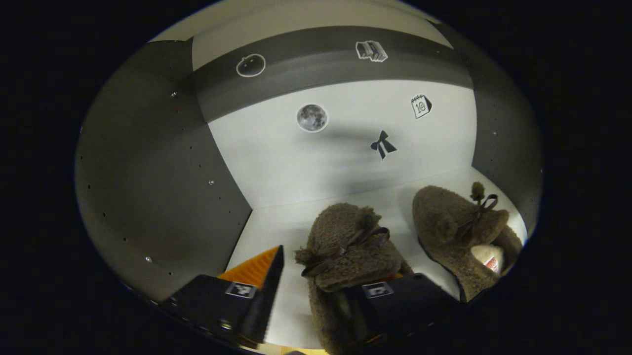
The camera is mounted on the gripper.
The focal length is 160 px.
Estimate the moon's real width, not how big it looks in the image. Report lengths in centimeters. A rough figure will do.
4
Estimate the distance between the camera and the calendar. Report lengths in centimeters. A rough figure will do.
19
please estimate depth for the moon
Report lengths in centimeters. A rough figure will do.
21
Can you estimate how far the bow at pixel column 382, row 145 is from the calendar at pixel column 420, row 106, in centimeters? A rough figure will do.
11
